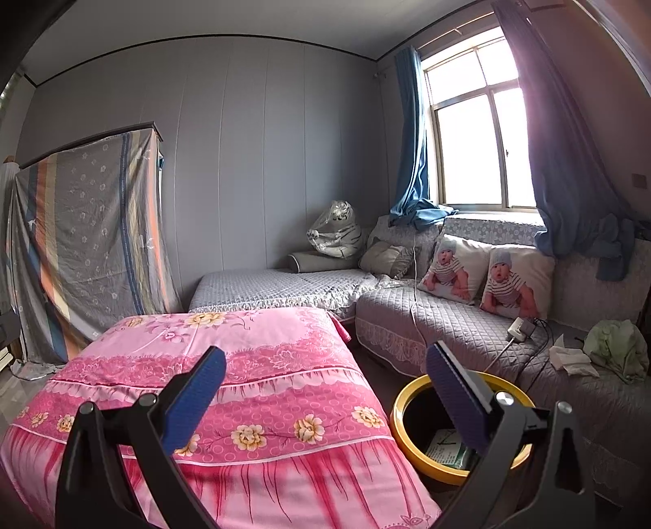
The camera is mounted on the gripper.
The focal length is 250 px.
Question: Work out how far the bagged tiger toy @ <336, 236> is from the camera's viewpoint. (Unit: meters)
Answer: 2.17 m

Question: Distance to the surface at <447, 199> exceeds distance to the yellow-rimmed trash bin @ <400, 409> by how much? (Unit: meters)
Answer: 1.73 m

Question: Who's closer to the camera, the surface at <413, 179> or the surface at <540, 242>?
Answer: the surface at <540, 242>

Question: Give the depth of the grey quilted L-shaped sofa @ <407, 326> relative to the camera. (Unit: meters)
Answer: 1.05 m

